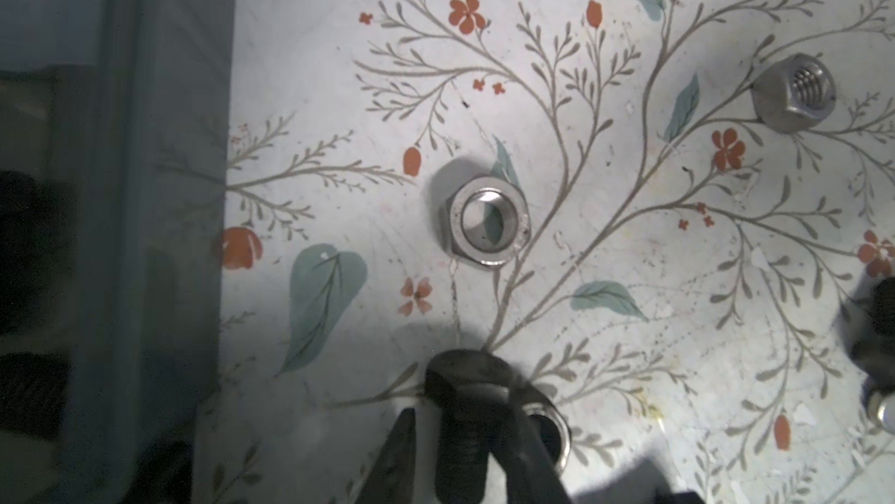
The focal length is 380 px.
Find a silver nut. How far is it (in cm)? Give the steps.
Location: (795, 91)
Endpoints: (778, 63), (810, 127)
Apparent span = √((810 - 778)² + (127 - 63)²) = 72 px
Actual span ≈ 2.5 cm
Depth = focal length · actual span / apparent span = 380 · 2.5 / 72 = 13.2 cm
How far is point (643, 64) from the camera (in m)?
0.137
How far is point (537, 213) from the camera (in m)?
0.121
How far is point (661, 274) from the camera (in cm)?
12.8
